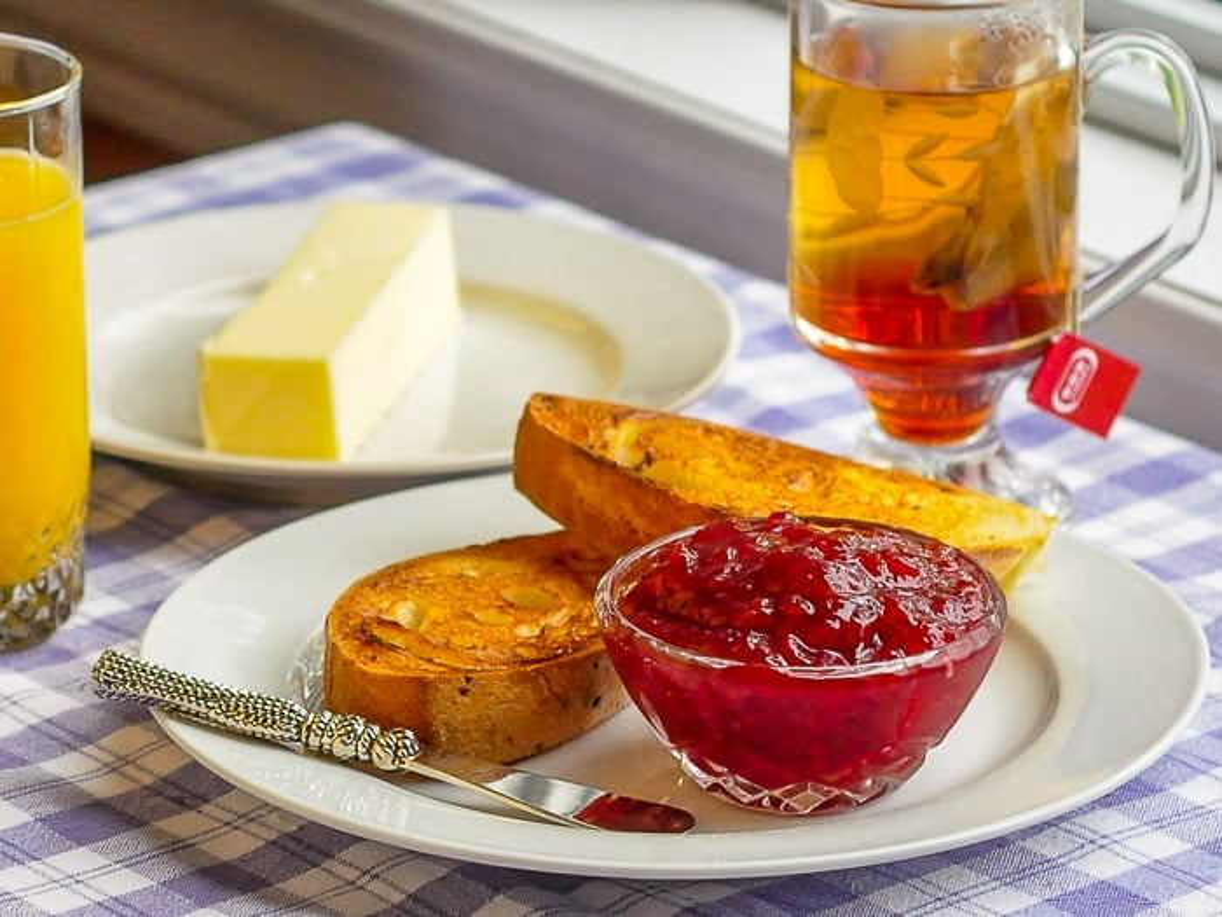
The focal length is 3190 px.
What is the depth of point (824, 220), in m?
0.73
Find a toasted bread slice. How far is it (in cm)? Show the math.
Location: (734, 474)
Opposite edges: (519, 453), (1048, 531)
Size in the image = √((1048 − 519)² + (531 − 453)²) = 535 px
Real size ≈ 11.7 cm
Distance = focal length × real size ÷ size in the image = 3190 × 11.7 ÷ 535 = 69.8 cm
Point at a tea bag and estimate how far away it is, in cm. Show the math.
Location: (1015, 205)
Opposite edges: (967, 308), (1070, 77)
Size in the image = √((1070 − 967)² + (308 − 77)²) = 253 px
Real size ≈ 5.7 cm
Distance = focal length × real size ÷ size in the image = 3190 × 5.7 ÷ 253 = 71.9 cm
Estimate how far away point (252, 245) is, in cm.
90.3
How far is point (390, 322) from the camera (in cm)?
81.3
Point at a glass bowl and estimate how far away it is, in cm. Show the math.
Location: (798, 654)
Opposite edges: (606, 643), (994, 657)
Size in the image = √((994 − 606)² + (657 − 643)²) = 388 px
Real size ≈ 7.3 cm
Distance = focal length × real size ÷ size in the image = 3190 × 7.3 ÷ 388 = 60.0 cm
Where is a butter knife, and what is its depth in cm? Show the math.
Location: (376, 744)
Opposite edges: (93, 671), (690, 828)
Size in the image = √((690 − 93)² + (828 − 671)²) = 617 px
Real size ≈ 12.0 cm
Distance = focal length × real size ÷ size in the image = 3190 × 12.0 ÷ 617 = 62.0 cm
